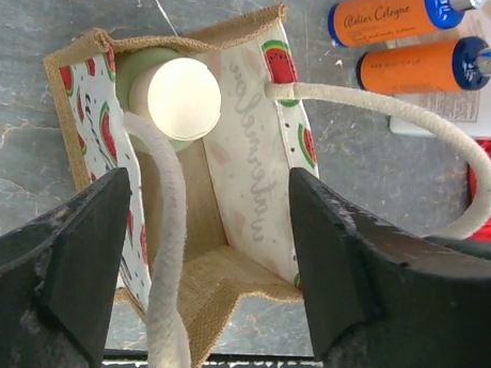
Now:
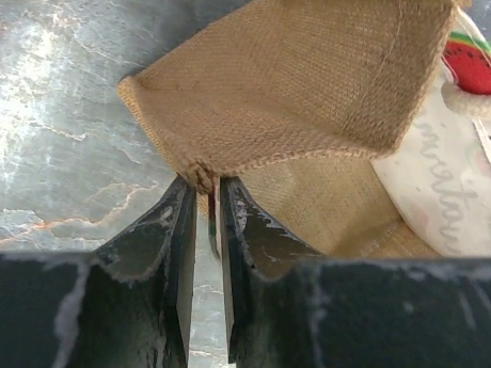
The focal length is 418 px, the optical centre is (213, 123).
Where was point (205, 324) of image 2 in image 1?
hidden
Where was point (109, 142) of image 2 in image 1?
out of view
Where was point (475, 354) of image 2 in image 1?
on the gripper
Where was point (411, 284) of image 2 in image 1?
on the gripper
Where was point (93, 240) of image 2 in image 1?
out of view
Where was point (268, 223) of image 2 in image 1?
on the gripper
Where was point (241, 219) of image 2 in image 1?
on the gripper
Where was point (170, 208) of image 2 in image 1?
on the gripper
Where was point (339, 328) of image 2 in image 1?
on the gripper
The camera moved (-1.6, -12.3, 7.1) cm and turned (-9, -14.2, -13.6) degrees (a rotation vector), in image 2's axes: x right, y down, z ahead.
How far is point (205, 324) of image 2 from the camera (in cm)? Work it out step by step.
Same point in image 1: hidden, so can't triangulate
Depth by eye ≈ 32.4 cm
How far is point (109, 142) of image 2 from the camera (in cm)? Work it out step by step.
Same point in image 1: out of view, so can't triangulate
Depth by eye ≈ 27.1 cm
